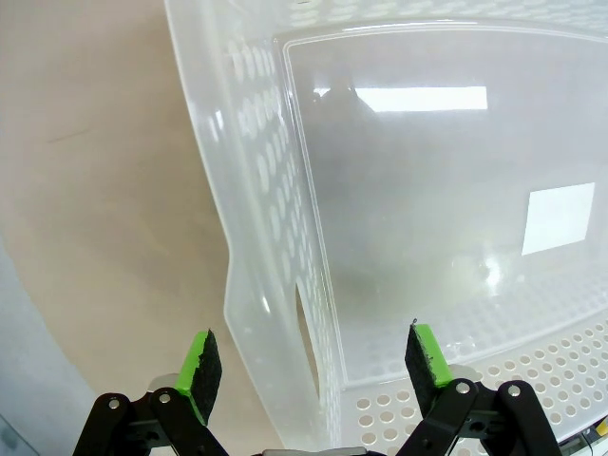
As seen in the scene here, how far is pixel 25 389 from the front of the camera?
0.21m

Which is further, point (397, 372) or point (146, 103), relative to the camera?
point (397, 372)

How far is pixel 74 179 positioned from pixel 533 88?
209 mm

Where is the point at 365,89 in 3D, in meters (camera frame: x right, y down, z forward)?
(0.023, -0.054, 0.120)

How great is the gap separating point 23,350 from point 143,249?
16.4cm

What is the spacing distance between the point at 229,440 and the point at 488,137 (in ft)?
0.83

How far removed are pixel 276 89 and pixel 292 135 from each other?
1.9 cm

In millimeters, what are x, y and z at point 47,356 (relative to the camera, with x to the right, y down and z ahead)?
(-185, 89, 188)

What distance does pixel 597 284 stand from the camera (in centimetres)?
16.7

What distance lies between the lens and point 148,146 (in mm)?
128

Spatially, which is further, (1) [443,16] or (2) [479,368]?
(2) [479,368]

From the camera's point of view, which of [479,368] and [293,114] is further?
[479,368]

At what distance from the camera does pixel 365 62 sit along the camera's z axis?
0.378ft

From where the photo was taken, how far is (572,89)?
11.6cm

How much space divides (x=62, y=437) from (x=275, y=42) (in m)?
0.39

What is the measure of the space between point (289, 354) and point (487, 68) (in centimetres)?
12.9

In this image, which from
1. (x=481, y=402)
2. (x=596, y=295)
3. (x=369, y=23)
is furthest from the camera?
(x=596, y=295)

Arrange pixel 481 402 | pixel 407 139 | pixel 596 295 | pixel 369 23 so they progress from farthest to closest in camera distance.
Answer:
pixel 596 295 → pixel 407 139 → pixel 369 23 → pixel 481 402

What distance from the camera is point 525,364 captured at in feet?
0.57

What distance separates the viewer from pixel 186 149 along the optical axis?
129 mm

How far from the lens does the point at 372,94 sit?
0.12 meters

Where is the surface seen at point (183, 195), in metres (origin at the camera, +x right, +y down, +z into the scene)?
(-0.050, -0.016, 0.138)

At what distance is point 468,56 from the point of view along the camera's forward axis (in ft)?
0.37
